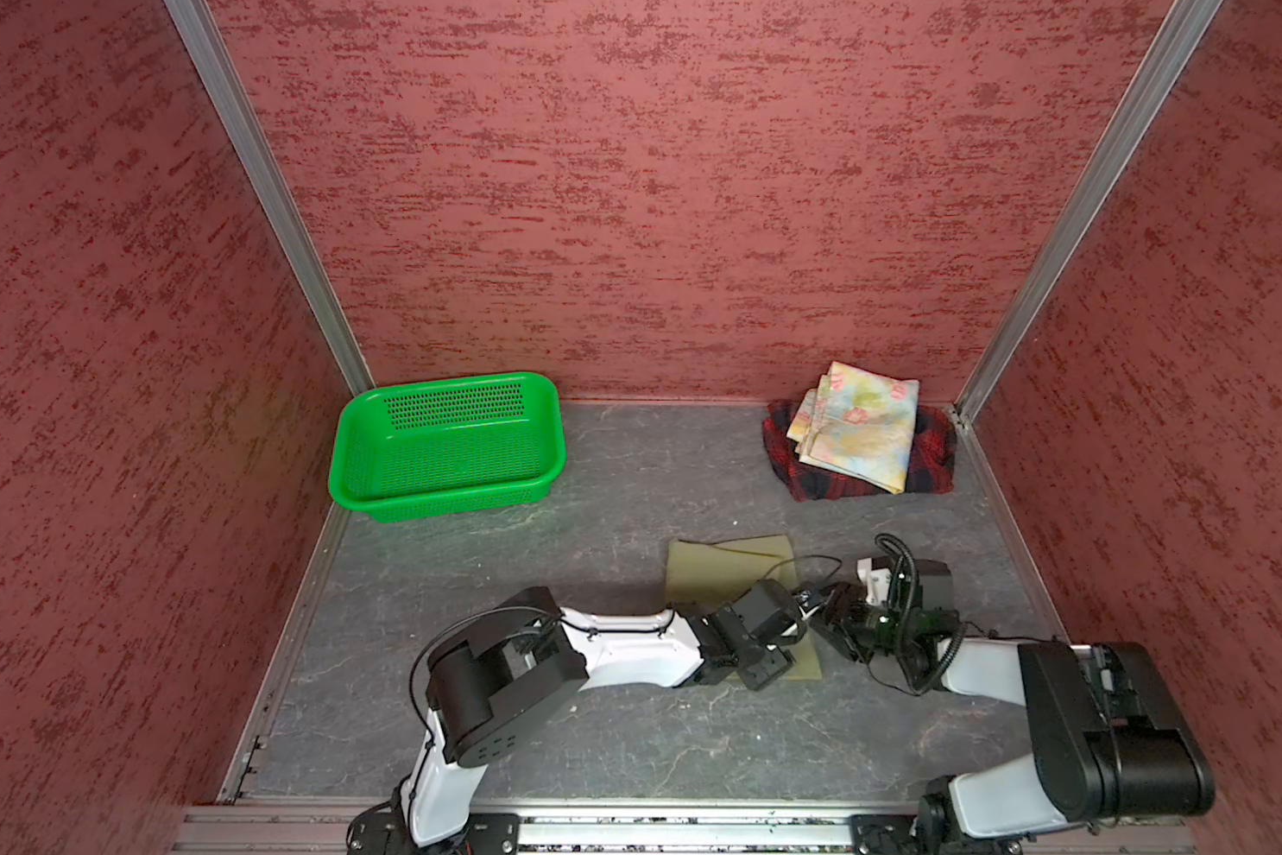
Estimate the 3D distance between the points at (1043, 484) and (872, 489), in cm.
28.6
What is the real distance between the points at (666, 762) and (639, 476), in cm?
48.4
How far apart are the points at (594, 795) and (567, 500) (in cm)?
47.2
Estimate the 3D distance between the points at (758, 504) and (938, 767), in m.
0.466
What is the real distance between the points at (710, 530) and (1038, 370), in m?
0.629
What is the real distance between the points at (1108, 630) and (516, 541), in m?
0.902
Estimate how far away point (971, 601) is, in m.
0.976
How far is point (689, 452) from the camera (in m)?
1.162
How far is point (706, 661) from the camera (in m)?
0.639
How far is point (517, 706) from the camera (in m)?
0.478
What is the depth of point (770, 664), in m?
0.797
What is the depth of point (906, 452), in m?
1.068
